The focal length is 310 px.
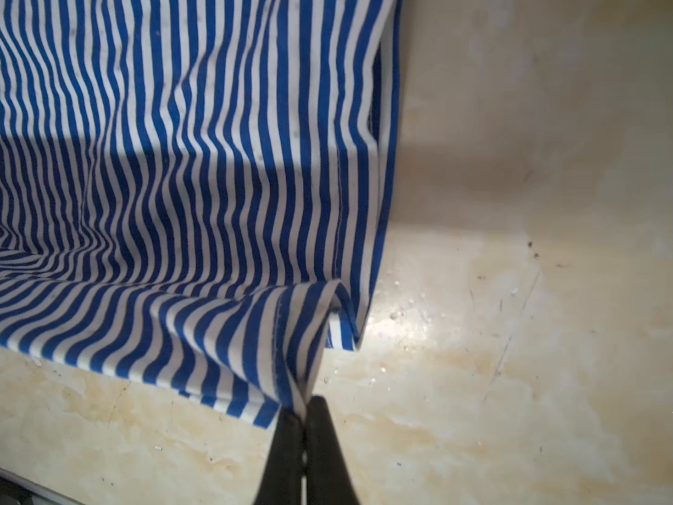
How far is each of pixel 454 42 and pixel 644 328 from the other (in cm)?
13.4

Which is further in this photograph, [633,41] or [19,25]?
[19,25]

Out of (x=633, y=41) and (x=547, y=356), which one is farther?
(x=547, y=356)

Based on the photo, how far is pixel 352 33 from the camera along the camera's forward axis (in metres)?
0.12

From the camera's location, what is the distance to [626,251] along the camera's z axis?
0.14 meters

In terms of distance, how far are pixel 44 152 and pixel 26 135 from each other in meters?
0.01

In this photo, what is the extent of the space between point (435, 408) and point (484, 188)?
0.358 feet

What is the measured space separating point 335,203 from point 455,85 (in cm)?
6.5

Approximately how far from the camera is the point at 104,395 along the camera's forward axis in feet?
0.74

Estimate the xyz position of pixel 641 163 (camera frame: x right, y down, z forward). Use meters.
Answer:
(0.111, -0.031, 0.126)

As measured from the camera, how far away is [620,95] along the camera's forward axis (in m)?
0.12

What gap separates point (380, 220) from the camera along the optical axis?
5.73 inches

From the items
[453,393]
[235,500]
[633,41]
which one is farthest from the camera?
[235,500]

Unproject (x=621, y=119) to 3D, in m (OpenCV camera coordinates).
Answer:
(0.102, -0.045, 0.123)

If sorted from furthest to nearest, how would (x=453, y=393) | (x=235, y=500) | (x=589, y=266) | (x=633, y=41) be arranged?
1. (x=235, y=500)
2. (x=453, y=393)
3. (x=589, y=266)
4. (x=633, y=41)

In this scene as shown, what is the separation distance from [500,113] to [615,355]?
11.0cm

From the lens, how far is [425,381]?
0.17m

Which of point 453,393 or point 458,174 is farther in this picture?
point 453,393

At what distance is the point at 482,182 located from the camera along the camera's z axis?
0.449 ft

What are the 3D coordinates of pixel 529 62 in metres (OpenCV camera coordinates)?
(0.071, -0.066, 0.123)

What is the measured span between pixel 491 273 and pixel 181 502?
28.6 centimetres

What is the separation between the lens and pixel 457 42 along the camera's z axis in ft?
0.41

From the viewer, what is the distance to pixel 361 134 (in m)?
0.13
